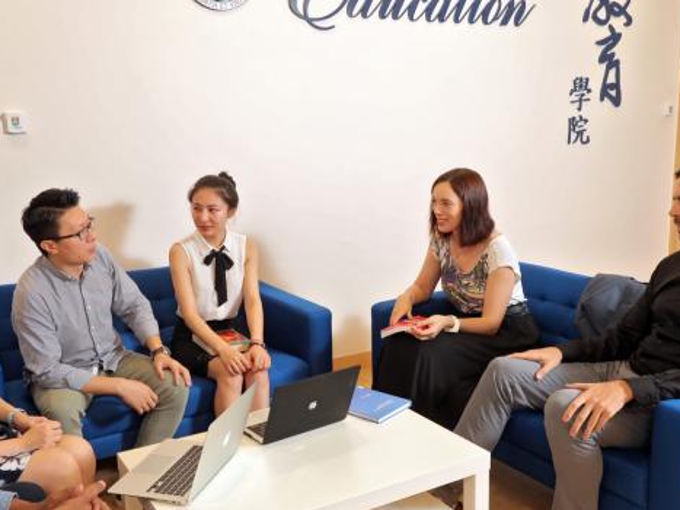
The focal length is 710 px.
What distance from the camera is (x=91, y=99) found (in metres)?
3.23

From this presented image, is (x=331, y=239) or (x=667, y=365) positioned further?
(x=331, y=239)

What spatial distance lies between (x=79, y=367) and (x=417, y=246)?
235cm

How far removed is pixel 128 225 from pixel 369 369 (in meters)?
1.60

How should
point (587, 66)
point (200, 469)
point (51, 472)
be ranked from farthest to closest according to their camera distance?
point (587, 66) > point (51, 472) > point (200, 469)

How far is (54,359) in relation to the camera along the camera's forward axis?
249cm

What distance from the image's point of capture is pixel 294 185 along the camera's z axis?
153 inches

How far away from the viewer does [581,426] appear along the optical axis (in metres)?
2.17

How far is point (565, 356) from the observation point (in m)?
2.62

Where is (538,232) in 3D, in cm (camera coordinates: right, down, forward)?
(136, -16, 496)

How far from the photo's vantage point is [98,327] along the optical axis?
105 inches

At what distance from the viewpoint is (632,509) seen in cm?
217

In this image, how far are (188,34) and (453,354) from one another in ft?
6.59

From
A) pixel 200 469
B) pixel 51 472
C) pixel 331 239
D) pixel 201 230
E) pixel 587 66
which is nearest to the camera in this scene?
pixel 200 469

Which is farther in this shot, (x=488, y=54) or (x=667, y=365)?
(x=488, y=54)

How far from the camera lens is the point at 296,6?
371 cm

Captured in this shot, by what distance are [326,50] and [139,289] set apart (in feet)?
5.58

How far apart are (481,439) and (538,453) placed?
190mm

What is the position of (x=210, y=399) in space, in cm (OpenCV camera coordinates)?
(-51, 57, 275)

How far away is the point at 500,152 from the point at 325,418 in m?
3.03

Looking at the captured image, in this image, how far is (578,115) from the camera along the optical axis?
501cm

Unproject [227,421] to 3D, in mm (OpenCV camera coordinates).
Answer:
(-278, 411, 1730)
